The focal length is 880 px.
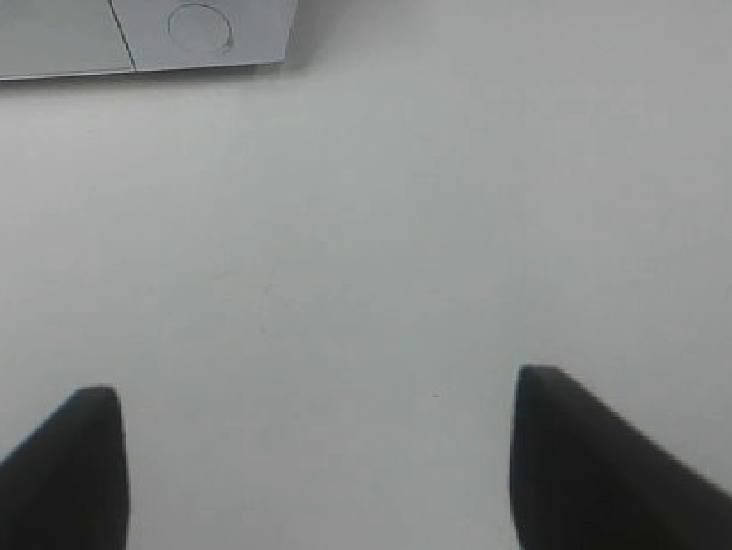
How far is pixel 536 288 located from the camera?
42.6 centimetres

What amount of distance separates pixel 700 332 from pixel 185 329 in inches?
9.21

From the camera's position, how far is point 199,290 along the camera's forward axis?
0.438 meters

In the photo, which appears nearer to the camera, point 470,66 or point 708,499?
point 708,499

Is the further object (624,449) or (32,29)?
(32,29)

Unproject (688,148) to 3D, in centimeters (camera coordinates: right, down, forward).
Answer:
(16.5, -6.6, 46.8)

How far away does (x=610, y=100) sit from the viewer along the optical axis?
1.612ft

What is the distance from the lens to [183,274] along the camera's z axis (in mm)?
445

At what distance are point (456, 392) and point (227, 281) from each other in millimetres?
126

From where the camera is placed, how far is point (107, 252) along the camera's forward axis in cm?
45.6

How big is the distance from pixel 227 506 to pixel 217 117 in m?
0.232

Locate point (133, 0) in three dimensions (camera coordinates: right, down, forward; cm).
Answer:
(-12.6, -14.9, 46.6)

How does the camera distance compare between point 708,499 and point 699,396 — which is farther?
point 699,396

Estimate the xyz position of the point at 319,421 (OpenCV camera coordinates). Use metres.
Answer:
(-0.020, 0.064, 0.394)

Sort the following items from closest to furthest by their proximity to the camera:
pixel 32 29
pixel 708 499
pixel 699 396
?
pixel 708 499
pixel 699 396
pixel 32 29

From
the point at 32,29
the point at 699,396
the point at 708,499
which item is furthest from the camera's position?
the point at 32,29

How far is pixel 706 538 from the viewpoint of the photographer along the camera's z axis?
8.5 cm

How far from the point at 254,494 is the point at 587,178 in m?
0.229

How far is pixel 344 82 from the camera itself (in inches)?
20.31

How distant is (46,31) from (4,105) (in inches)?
2.79

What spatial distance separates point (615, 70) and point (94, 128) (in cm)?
30.1

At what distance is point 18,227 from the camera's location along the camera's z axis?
0.471 meters

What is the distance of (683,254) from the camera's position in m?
0.431
